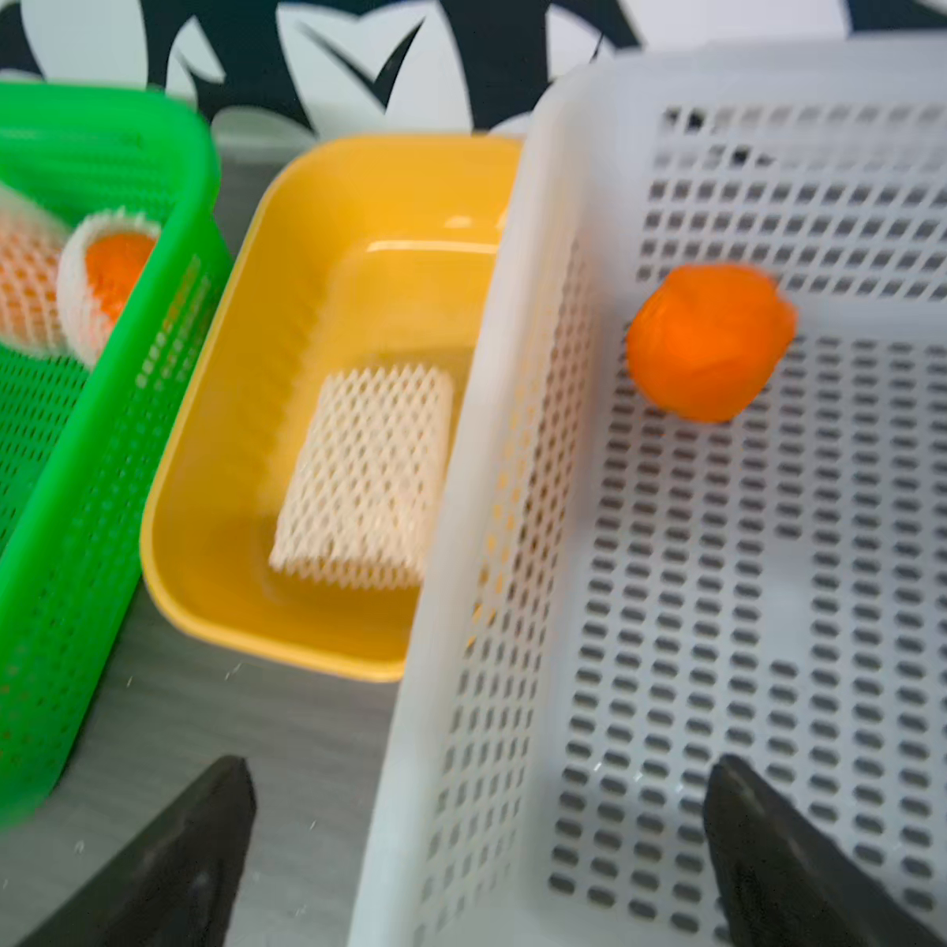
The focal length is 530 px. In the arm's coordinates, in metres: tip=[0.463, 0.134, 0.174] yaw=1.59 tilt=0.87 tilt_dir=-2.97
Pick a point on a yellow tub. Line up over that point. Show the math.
Yellow tub: at (364, 267)
Where the gripper would land: (552, 742)
Gap right in the image ≈ -0.106 m
Gap up in the image ≈ 0.254 m
Image right, in the arm's axes = (cos(yaw), sin(yaw)) = (cos(1.59), sin(1.59)) = (-0.019, 1.000)
Image up, in the arm's axes = (-sin(yaw), cos(yaw)) = (-1.000, -0.019)
Move = gap right × image right + gap up × image up = -0.106 × (-0.019, 1.000) + 0.254 × (-1.000, -0.019) = (-0.252, -0.111) m
Target = tip + move = (0.463, 0.134) + (-0.252, -0.111) = (0.211, 0.023) m
Length of the move = √((-0.252)² + (-0.111)²) = 0.275 m
Lined up already (within 0.02 m)? 0.275 ≥ 0.02, so no
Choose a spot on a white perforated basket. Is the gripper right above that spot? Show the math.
White perforated basket: at (927, 586)
Where the gripper would land: (552, 742)
Gap right in the image ≈ 0.165 m
Gap up in the image ≈ 0.059 m
Image right, in the arm's axes = (cos(yaw), sin(yaw)) = (cos(1.59), sin(1.59)) = (-0.019, 1.000)
Image up, in the arm's axes = (-sin(yaw), cos(yaw)) = (-1.000, -0.019)
Move = gap right × image right + gap up × image up = 0.165 × (-0.019, 1.000) + 0.059 × (-1.000, -0.019) = (-0.062, 0.164) m
Target = tip + move = (0.463, 0.134) + (-0.062, 0.164) = (0.401, 0.298) m
Length of the move = √((-0.062)² + 0.164²) = 0.175 m
Lined up (within 0.02 m)? 0.175 ≥ 0.02, so no
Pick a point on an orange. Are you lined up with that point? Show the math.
Orange: at (712, 330)
Where the gripper would land: (552, 742)
Gap right in the image ≈ 0.077 m
Gap up in the image ≈ 0.147 m
Image right, in the arm's axes = (cos(yaw), sin(yaw)) = (cos(1.59), sin(1.59)) = (-0.019, 1.000)
Image up, in the arm's axes = (-sin(yaw), cos(yaw)) = (-1.000, -0.019)
Move = gap right × image right + gap up × image up = 0.077 × (-0.019, 1.000) + 0.147 × (-1.000, -0.019) = (-0.148, 0.074) m
Target = tip + move = (0.463, 0.134) + (-0.148, 0.074) = (0.315, 0.208) m
Length of the move = √((-0.148)² + 0.074²) = 0.165 m
Lined up (within 0.02 m)? 0.165 ≥ 0.02, so no
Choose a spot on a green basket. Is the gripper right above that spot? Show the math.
Green basket: at (22, 580)
Where the gripper would land: (552, 742)
Gap right in the image ≈ -0.191 m
Gap up in the image ≈ 0.054 m
Image right, in the arm's axes = (cos(yaw), sin(yaw)) = (cos(1.59), sin(1.59)) = (-0.019, 1.000)
Image up, in the arm's axes = (-sin(yaw), cos(yaw)) = (-1.000, -0.019)
Move = gap right × image right + gap up × image up = -0.191 × (-0.019, 1.000) + 0.054 × (-1.000, -0.019) = (-0.050, -0.192) m
Target = tip + move = (0.463, 0.134) + (-0.050, -0.192) = (0.413, -0.058) m
Length of the move = √((-0.050)² + (-0.192)²) = 0.198 m
Lined up (within 0.02 m)? 0.198 ≥ 0.02, so no
